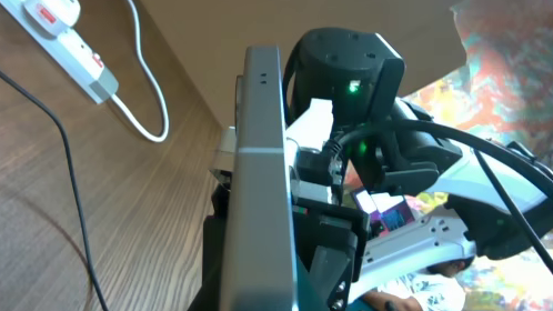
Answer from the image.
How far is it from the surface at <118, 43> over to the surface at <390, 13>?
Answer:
62.5 cm.
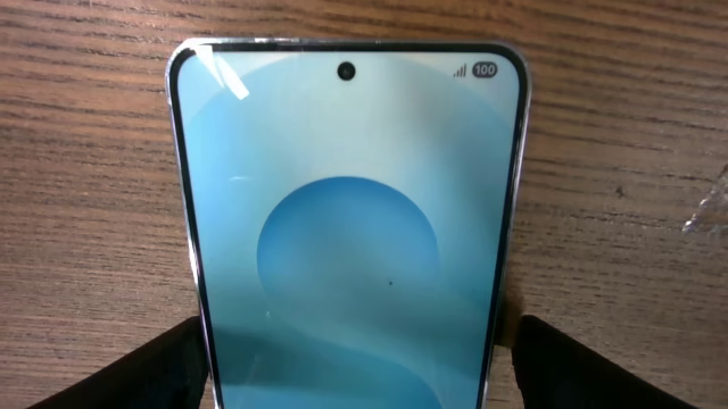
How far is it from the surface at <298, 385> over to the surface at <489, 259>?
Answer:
5.8 cm.
